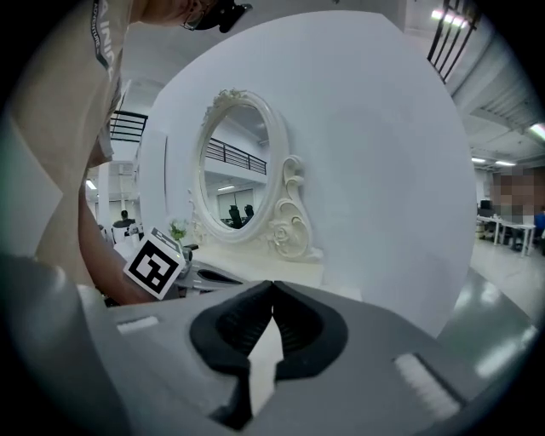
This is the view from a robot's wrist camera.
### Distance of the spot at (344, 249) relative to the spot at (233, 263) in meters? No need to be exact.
0.38 m

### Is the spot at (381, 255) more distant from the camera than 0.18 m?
Yes

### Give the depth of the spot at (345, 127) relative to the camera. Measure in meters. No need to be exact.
0.31 m

